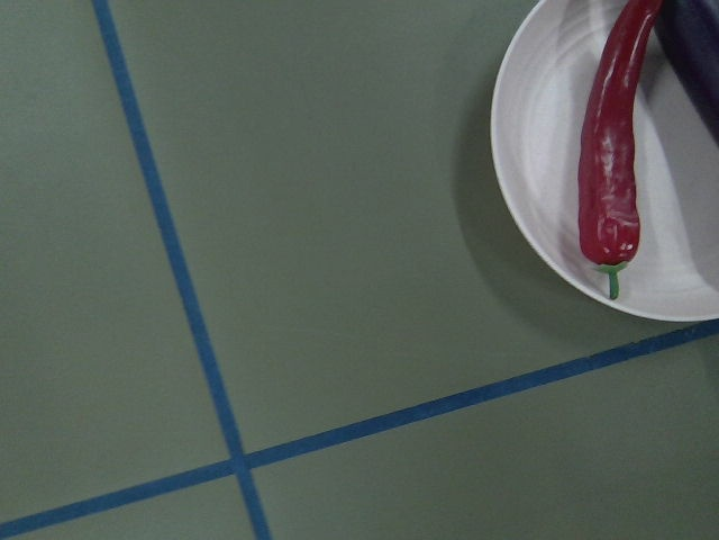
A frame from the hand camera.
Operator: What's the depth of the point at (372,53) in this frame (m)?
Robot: It's 0.336 metres away.
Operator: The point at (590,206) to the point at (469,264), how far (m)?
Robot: approx 0.081 metres
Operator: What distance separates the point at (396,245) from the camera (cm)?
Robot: Roughly 33.6 centimetres from the viewpoint.
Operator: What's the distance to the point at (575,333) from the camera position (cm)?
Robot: The depth is 33.9 centimetres.
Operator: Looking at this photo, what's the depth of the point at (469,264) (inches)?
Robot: 13.3 inches or so.
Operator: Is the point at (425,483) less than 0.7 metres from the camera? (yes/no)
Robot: yes
